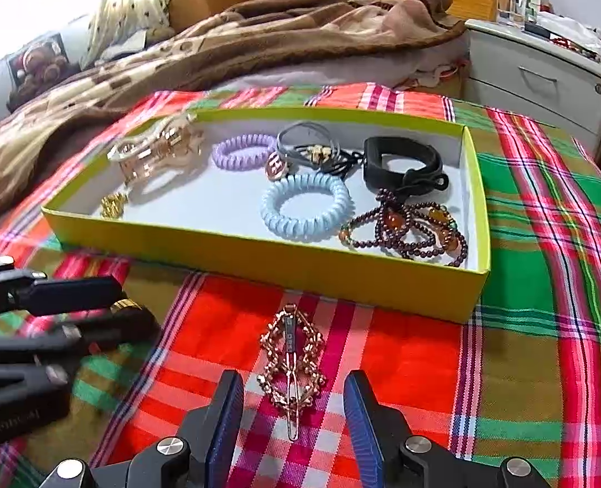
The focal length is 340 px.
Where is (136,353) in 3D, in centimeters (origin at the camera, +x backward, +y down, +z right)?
(-14.2, 5.0, -7.7)

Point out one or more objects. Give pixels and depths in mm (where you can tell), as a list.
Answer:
- rose-gold chain hair clip [291,366]
- yellow-green tray [293,261]: 144 mm
- plaid cloth [571,311]: 134 mm

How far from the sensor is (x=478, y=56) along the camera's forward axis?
690mm

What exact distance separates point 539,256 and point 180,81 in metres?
0.597

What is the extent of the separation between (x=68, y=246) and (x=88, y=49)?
2414 millimetres

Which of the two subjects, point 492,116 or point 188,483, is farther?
point 492,116

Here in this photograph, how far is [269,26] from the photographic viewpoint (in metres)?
0.979

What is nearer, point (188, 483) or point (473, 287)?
point (188, 483)

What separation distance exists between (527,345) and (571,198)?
0.153m

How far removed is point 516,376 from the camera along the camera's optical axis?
0.381 feet

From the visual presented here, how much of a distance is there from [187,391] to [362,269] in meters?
0.088

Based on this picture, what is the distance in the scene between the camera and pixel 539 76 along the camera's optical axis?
585 mm

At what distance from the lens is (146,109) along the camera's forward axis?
0.411m

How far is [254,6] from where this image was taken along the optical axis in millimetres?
1201

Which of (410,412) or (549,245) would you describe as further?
(549,245)

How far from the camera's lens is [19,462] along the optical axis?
0.313 ft

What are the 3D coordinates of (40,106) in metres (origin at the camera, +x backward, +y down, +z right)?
(-0.976, -0.589, -0.997)

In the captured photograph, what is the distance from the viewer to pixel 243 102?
359 millimetres
